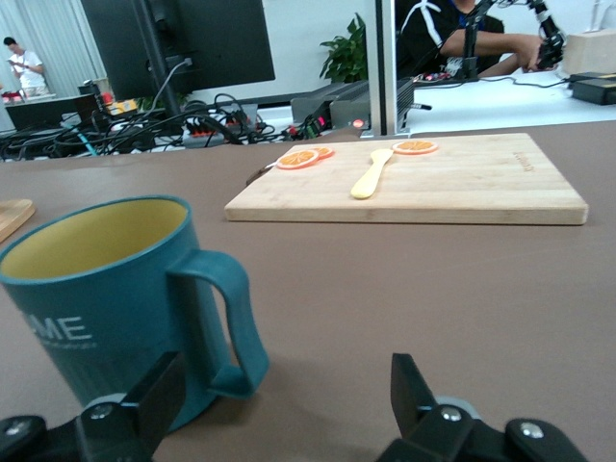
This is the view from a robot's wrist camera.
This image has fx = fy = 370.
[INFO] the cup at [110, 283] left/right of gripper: Left
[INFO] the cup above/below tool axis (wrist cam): Up by 5 cm
